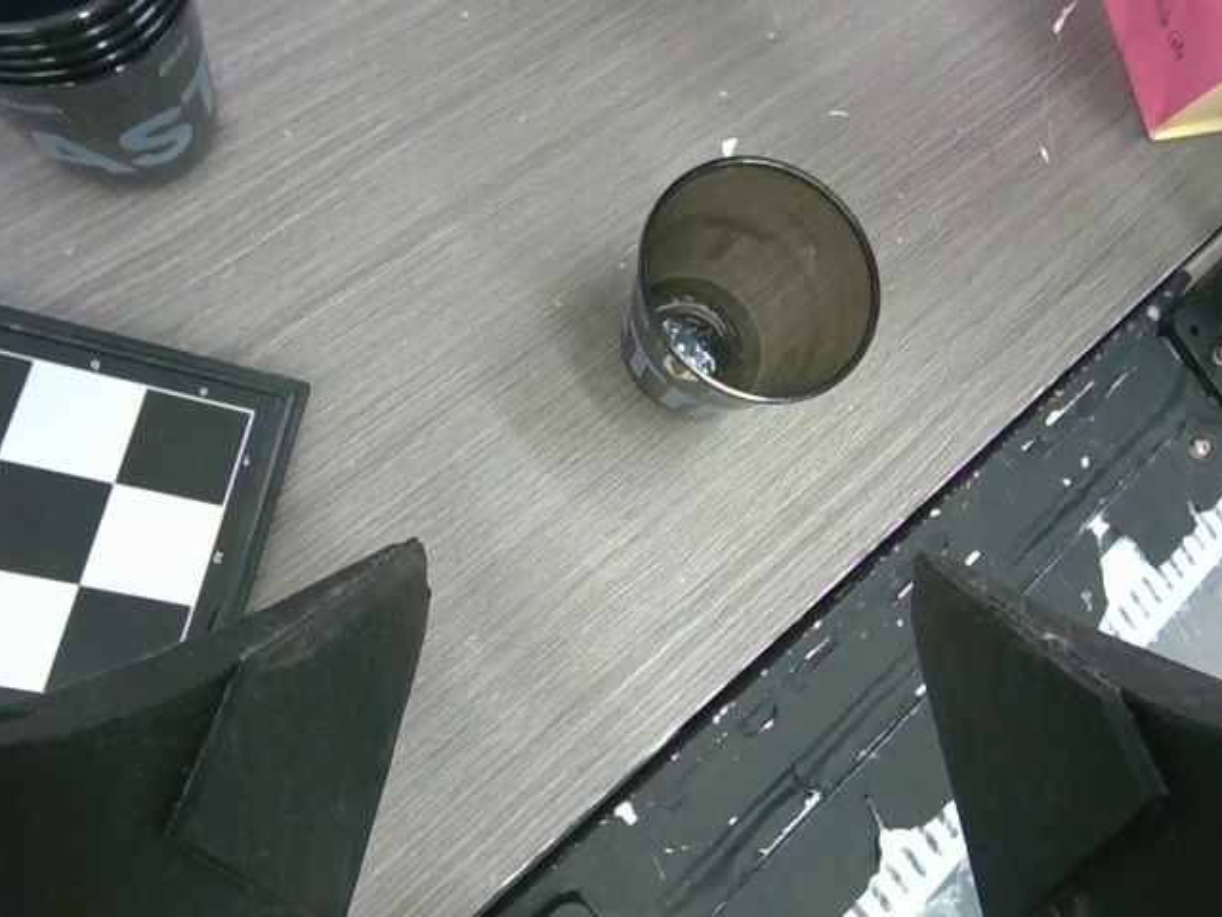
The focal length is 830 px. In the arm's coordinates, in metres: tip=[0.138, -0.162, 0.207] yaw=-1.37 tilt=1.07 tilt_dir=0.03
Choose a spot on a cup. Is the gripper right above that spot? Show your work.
Cup: pixel (751, 319)
Where the gripper would land: (535, 587)
Gap right in the picture ≈ 0.086 m
Gap up in the picture ≈ 0.113 m
Picture right, in the arm's axes = (cos(yaw), sin(yaw)) = (cos(-1.37), sin(-1.37)) = (0.199, -0.980)
Picture up, in the arm's axes = (-sin(yaw), cos(yaw)) = (0.980, 0.199)
Move = gap right × picture right + gap up × picture up = 0.086 × (0.199, -0.980) + 0.113 × (0.980, 0.199) = (0.128, -0.062) m
New position = tip + move = (0.138, -0.162) + (0.128, -0.062) = (0.266, -0.224) m
Distance to move = √(0.128² + (-0.062)²) = 0.142 m
Lined up (within 0.02 m)? 0.142 ≥ 0.02, so no
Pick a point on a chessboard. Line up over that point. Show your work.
Chessboard: pixel (83, 447)
Where the gripper would land: (535, 587)
Gap right in the picture ≈ -0.158 m
Gap up in the picture ≈ 0.045 m
Picture right, in the arm's axes = (cos(yaw), sin(yaw)) = (cos(-1.37), sin(-1.37)) = (0.199, -0.980)
Picture up, in the arm's axes = (-sin(yaw), cos(yaw)) = (0.980, 0.199)
Move = gap right × picture right + gap up × picture up = -0.158 × (0.199, -0.980) + 0.045 × (0.980, 0.199) = (0.013, 0.164) m
New position = tip + move = (0.138, -0.162) + (0.013, 0.164) = (0.151, 0.002) m
Distance to move = √(0.013² + 0.164²) = 0.165 m
Lined up before moving (within 0.02 m)? 0.165 ≥ 0.02, so no
